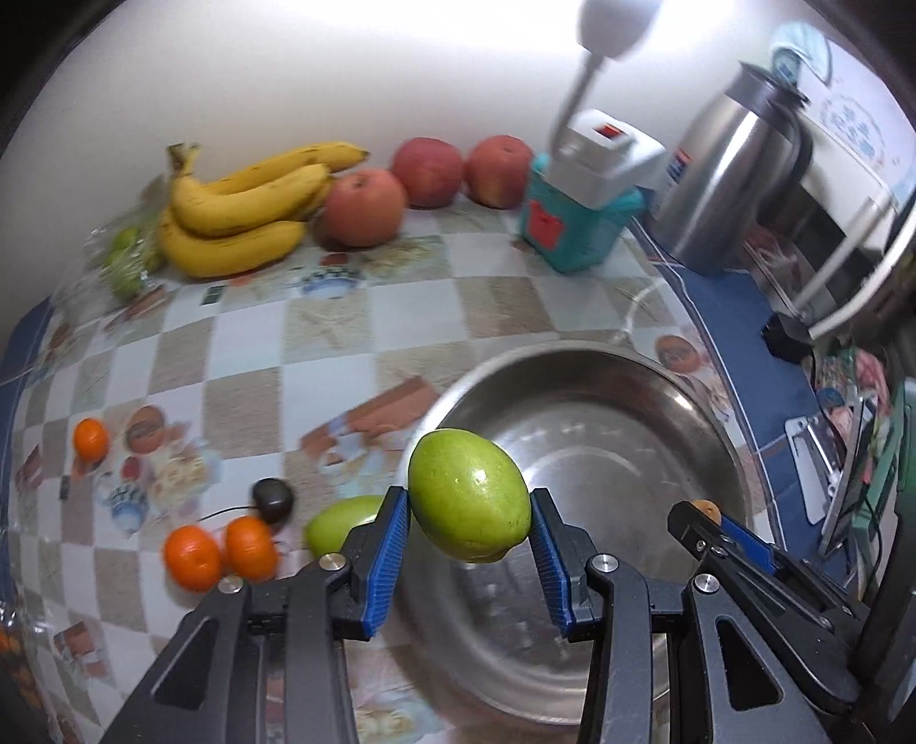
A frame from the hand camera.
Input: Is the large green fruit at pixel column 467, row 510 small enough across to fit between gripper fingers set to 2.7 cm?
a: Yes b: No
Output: b
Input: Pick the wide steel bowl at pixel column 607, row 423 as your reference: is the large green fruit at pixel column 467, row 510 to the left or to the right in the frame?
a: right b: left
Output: b
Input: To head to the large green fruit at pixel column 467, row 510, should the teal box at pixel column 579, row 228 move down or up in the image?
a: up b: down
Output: b
